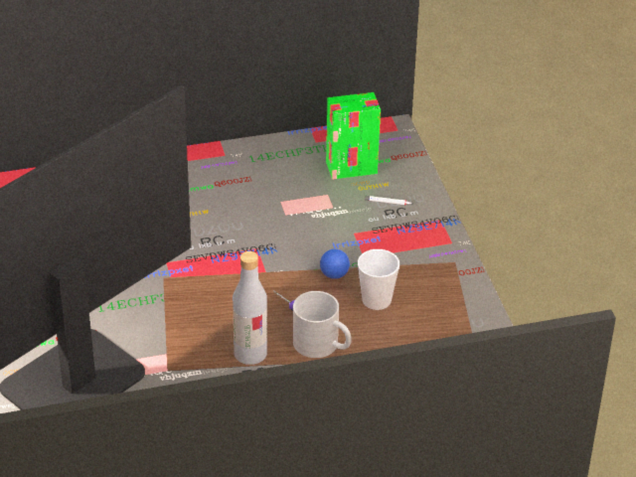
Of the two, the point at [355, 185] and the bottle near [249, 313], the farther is the point at [355, 185].
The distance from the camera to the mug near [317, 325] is 305 cm.
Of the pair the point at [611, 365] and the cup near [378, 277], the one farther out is the point at [611, 365].
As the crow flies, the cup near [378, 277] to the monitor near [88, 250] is 55 cm.
